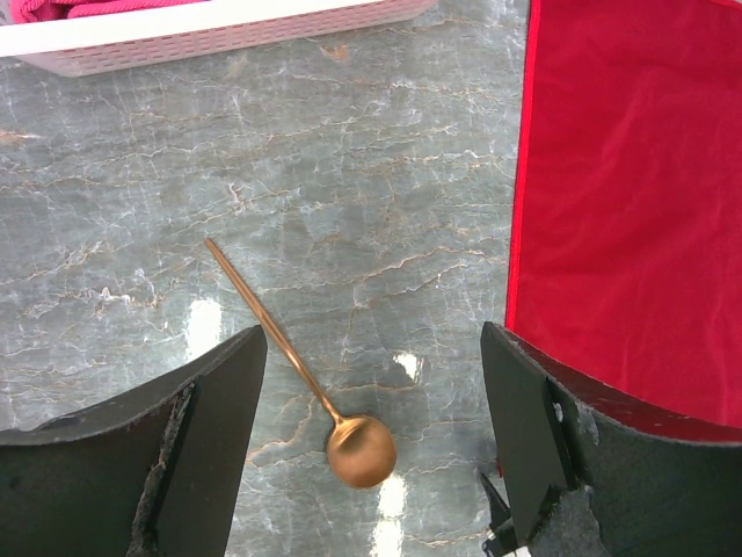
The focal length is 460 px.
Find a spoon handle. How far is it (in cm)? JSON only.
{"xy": [238, 281], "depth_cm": 32.7}
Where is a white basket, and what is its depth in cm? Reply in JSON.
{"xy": [117, 41], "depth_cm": 22.6}
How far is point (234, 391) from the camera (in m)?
0.116
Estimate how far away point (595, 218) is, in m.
0.400
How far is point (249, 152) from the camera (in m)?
0.335
